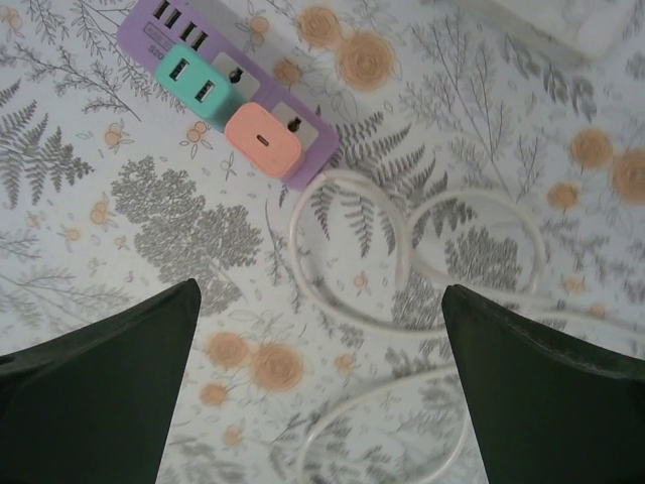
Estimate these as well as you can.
### Does the left side of the frame lie nearer to the teal plug than the right side does?
Yes

### I want a half-size crop that includes the teal plug. Which half do I discard, right or left?
Right

### Taking rightward in the camera view as positive, is the sideways position of the purple socket strip minus that of the gripper positive or negative?
Negative

### For someone standing in front of the camera and facing it, is the purple socket strip to their right or left?
Right

